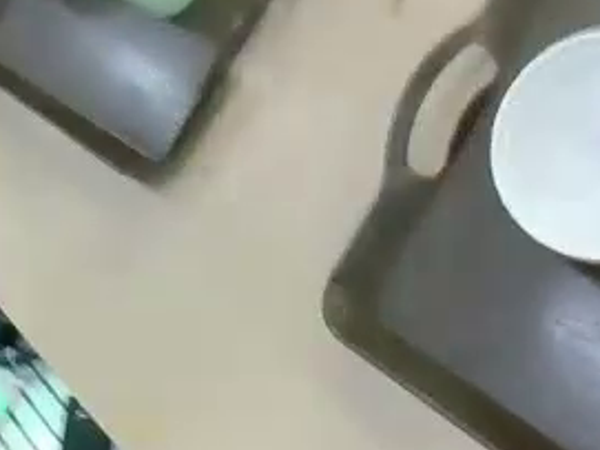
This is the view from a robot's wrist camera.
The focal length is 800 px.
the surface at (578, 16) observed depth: 17.2 inches
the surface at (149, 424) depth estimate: 20.4 inches
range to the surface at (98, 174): 24.7 inches
